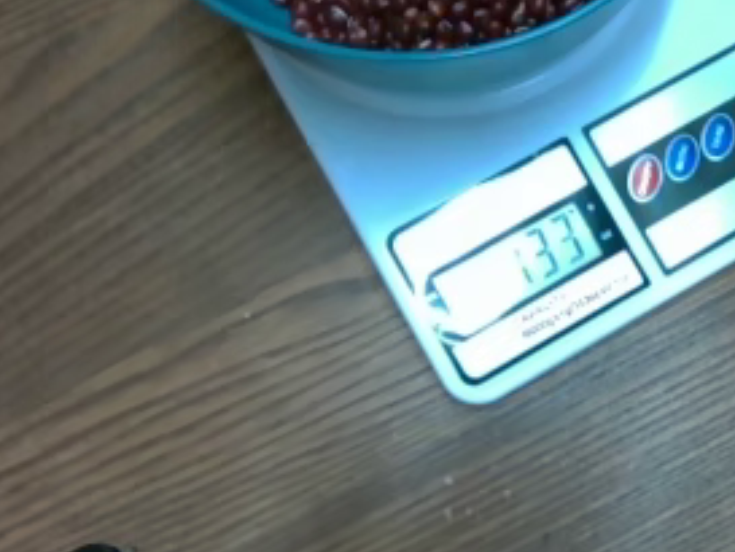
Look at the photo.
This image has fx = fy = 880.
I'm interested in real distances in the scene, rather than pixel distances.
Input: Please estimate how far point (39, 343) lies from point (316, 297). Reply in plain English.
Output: Roughly 9.4 centimetres.
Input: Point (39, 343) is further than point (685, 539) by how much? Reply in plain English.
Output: My estimate is 5.4 centimetres.
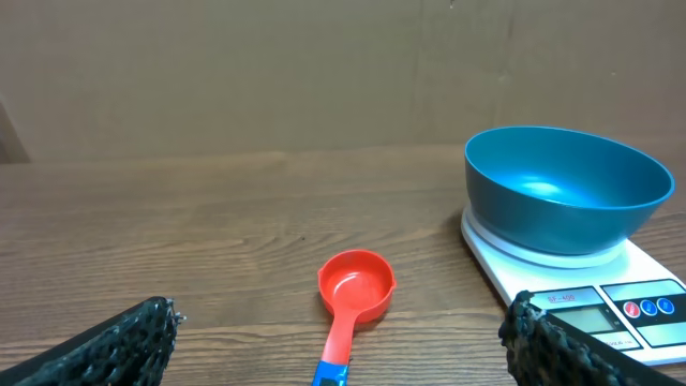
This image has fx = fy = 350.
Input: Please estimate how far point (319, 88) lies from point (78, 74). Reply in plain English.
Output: Roughly 36.8 centimetres.
